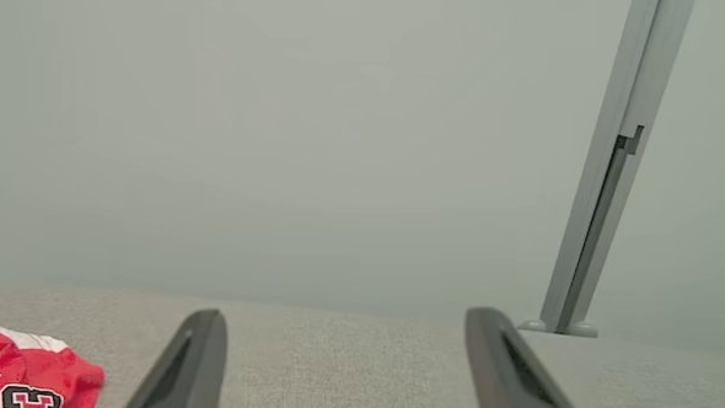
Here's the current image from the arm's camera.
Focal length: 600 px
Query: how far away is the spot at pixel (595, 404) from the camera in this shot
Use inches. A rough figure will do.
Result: 15 in
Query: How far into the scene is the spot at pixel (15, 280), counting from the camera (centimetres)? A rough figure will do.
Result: 71 cm
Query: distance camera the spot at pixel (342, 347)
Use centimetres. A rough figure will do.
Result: 42 cm
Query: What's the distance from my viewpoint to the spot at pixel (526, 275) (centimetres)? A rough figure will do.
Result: 75 cm
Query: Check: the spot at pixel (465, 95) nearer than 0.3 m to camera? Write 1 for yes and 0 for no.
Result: 0
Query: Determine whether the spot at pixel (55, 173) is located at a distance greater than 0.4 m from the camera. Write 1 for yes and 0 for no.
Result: 1
